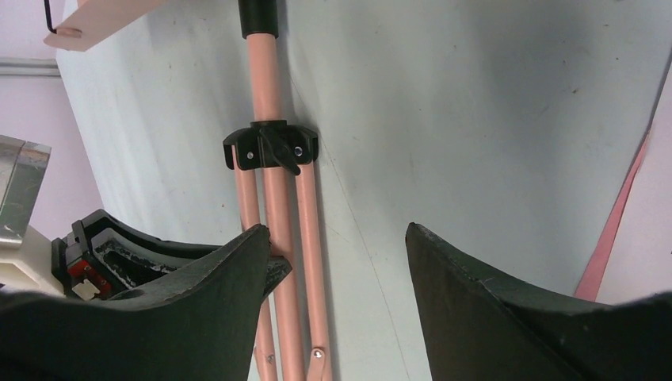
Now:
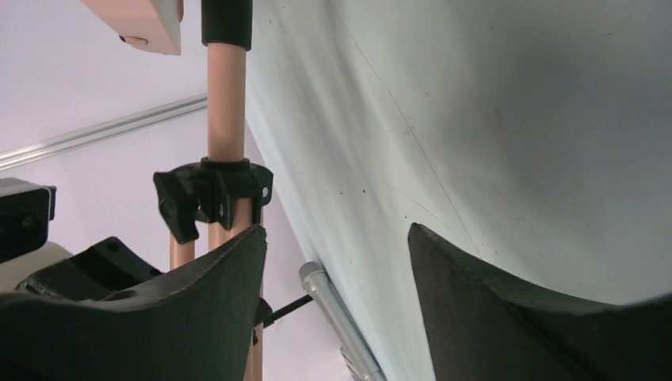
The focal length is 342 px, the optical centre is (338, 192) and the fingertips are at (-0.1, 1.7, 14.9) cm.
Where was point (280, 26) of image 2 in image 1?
[189, 32]
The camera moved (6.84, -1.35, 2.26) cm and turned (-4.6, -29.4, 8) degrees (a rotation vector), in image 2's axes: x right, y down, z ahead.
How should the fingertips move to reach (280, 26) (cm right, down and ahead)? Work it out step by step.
Match in image 1: (189, 32)
Lens distortion: small
Without the rotation = (189, 32) rotated by (4.6, 29.4, -8) degrees = (350, 24)
Parallax in x = 350 − 280 = 70 px
Pixels from centre = 350 − 338 = 12 px
Depth = (focal length × move right − pixels from centre × move ahead) / parallax = (342 × 6.84 − 12 × 2.26) / 70 = (2339.28 − 27.12) / 70 = 2312.16 / 70 = 33.0 cm
Right of the camera = (x − centre x) × depth / focal length = (280 − 338) × 33.0 / 342 = -5.6 cm
Down from the camera = (y − centre y) × depth / focal length = (26 − 192) × 33.0 / 342 = -16.0 cm
Offset = (right, down, depth) − fingertips = (-5.6, -16.0, 33.0) − (-0.1, 1.7, 14.9) = (-5.5, -17.7, 18.1) cm
Would closing now pinch that exact spot? no
